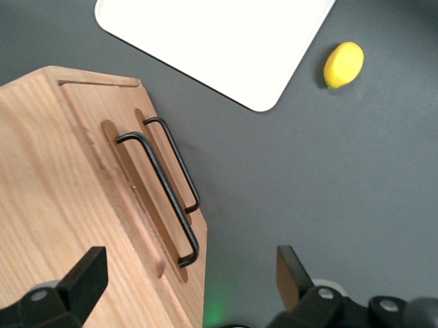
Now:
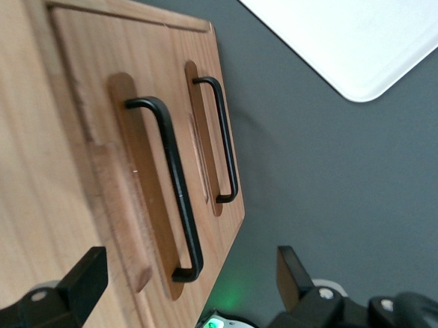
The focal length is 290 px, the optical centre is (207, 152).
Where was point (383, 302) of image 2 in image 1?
on the gripper
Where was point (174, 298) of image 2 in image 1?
[184, 281]
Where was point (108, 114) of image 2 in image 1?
[108, 149]
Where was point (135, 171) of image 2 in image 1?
[134, 186]
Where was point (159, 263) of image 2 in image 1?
[167, 254]
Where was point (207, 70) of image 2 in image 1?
[148, 114]
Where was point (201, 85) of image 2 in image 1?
[149, 125]
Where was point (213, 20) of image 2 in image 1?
[139, 77]
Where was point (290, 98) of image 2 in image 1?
[215, 121]
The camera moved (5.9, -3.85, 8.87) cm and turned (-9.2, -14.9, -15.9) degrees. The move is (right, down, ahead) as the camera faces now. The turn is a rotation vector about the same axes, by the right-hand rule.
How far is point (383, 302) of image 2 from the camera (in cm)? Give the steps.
Same point in image 1: it moves with the camera, so can't triangulate
Depth by eye: about 9.0 cm
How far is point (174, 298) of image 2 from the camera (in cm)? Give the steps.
Same point in image 1: (184, 281)
Lens distortion: small
Without the rotation = (184, 281) rotated by (9.2, 14.9, 15.9) degrees = (232, 228)
Shift in y = 228 - 298 = -70 px
Pixels from centre = 228 - 152 = 76 px
Depth = (focal length * move down - pixels from centre * move ahead) / shift = (290 * (-3.85) - 76 * 8.87) / (-70) = (-1116.5 - 674.12) / (-70) = -1790.62 / (-70) = 25.6 cm
